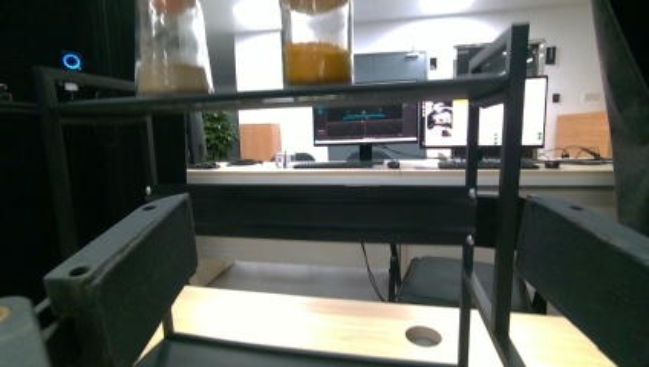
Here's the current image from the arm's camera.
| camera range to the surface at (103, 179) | 5 feet |
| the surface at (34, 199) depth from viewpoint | 4 feet |
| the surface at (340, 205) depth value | 1 foot |
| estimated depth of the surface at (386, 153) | 8 feet |
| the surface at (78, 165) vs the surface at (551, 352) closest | the surface at (551, 352) |
